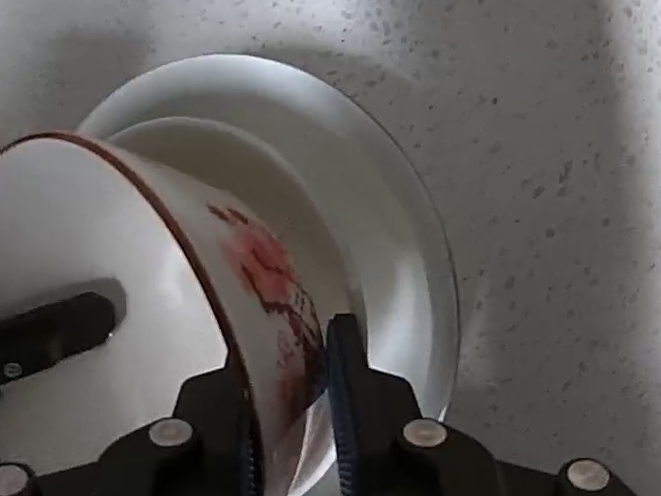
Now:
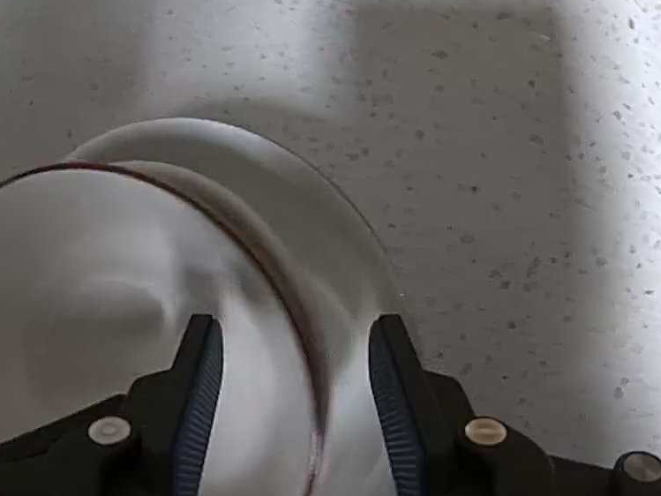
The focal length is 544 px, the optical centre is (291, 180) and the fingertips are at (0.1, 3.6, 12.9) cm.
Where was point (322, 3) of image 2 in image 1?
out of view
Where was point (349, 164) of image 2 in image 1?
[370, 91]
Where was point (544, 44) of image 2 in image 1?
out of view
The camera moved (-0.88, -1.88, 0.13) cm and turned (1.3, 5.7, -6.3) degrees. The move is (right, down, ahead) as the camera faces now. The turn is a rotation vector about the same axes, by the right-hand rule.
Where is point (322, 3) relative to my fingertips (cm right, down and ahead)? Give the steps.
Same point in image 1: out of view, so can't triangulate
Depth ≈ 20.7 cm
Right of the camera ≈ 1.2 cm
Down from the camera ≈ -7.0 cm
From the fingertips = (right, down, depth) - fingertips = (1.2, -7.0, 20.7) - (0.1, 3.6, 12.9) = (1.1, -10.6, 7.8) cm
Between the fingers? no
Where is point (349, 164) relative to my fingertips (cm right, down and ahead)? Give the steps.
Same point in image 1: (370, 91)
Lens distortion: small
Without the rotation = (370, 91) rotated by (-1.3, -5.7, 6.3) degrees = (324, 111)
Shift in y = 111 - 164 = -53 px
Pixels from centre = 111 - 180 = -69 px
Depth = (focal length · move down - pixels from centre · move ahead) / shift = (544 · (-1.88) - (-69) · 0.13) / (-53) = (-1022.72 - (-8.97)) / (-53) = -1013.75 / (-53) = 19.1 cm
Right of the camera = (x - centre x) · depth / focal length = (349 - 291) · 19.1 / 544 = 2.0 cm
Down from the camera = (y - centre y) · depth / focal length = (164 - 180) · 19.1 / 544 = -0.6 cm
From the fingertips = (right, down, depth) - fingertips = (2.0, -0.6, 19.1) - (0.1, 3.6, 12.9) = (1.9, -4.2, 6.2) cm
Between the fingers? no
